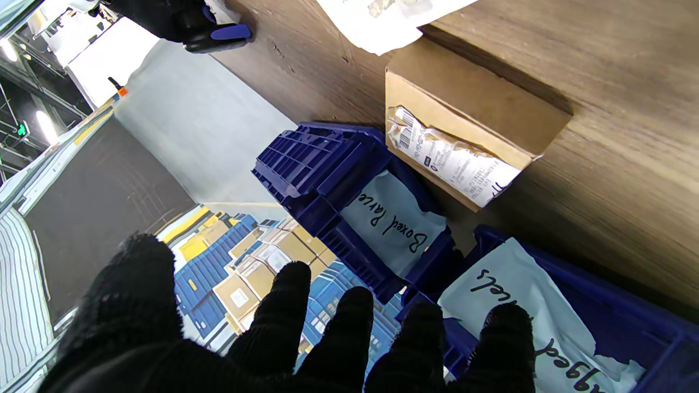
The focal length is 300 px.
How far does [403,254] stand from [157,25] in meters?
0.454

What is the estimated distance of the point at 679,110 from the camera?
0.120 m

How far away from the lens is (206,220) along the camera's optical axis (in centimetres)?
70.8

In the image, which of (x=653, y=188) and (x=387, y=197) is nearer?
(x=653, y=188)

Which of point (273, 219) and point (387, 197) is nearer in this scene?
point (387, 197)

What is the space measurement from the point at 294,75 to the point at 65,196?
2.743ft

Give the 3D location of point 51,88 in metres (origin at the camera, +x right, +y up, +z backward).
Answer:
(-4.071, 1.619, -4.198)

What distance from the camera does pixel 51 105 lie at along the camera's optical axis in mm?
4134

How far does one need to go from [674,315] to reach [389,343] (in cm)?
37.8

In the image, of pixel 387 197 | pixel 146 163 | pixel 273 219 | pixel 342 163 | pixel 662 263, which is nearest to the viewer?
pixel 662 263

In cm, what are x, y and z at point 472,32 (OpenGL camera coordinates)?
(7.7, 9.5, -16.6)

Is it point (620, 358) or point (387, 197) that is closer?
point (620, 358)

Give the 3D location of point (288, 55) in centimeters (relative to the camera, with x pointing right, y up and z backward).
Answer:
(-6.4, 19.8, -40.5)

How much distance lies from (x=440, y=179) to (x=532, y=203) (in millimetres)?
74

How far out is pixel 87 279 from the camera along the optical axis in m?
0.691

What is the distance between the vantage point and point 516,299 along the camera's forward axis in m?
0.259

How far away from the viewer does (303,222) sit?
1.073 ft

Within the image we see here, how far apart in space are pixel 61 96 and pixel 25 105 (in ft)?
1.413

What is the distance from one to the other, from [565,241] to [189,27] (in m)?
0.512

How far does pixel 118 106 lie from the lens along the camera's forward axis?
0.941 m

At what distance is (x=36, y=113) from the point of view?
3.996 metres

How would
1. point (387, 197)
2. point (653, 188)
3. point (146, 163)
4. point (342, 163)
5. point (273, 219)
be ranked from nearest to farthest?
point (653, 188) < point (342, 163) < point (387, 197) < point (273, 219) < point (146, 163)

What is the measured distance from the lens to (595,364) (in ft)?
0.677
